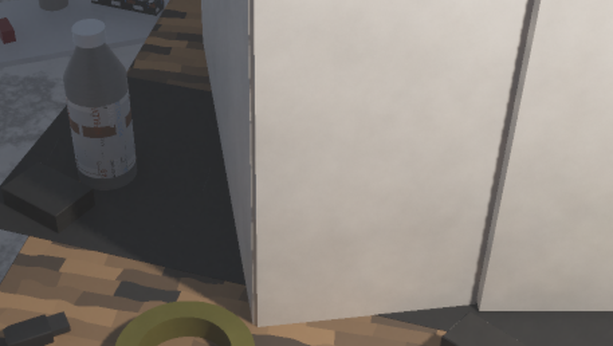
which one closer to camera, the plug seen at x=35, y=331 or the spot at pixel x=10, y=7? -> the plug seen at x=35, y=331
What distance is the bottle seen at x=99, y=110 from the camera at? No need to be exact. -> 0.91 metres
Distance, the spot at pixel x=230, y=125 to the spot at pixel x=10, y=7? No need to be exact. -> 1.85 metres
Is the spot at pixel x=121, y=102 or the spot at pixel x=55, y=4 the nearer one? -> the spot at pixel x=121, y=102
How far off is the spot at pixel x=98, y=98 from whoever took this picture? No need to be exact. -> 0.90 metres
What's the depth to the spot at pixel x=535, y=28? No need to be exact. -> 0.68 metres
